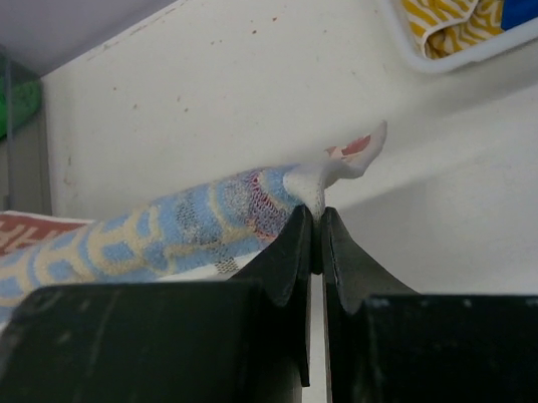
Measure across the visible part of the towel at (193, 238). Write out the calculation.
True size ≈ 3.3 cm
Edges: (178, 193), (203, 266)
Size in pixels = √((203 - 178)² + (266 - 193)²) = 77 px
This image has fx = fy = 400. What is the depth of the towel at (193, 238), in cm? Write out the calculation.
Depth = focal length · true size / size in pixels = 400 · 3.3 / 77 = 17.1 cm
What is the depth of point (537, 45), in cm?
45.2
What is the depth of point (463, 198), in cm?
44.9
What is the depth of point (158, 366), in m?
0.030
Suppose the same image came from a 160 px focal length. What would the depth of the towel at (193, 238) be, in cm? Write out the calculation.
Depth = focal length · true size / size in pixels = 160 · 3.3 / 77 = 6.9 cm
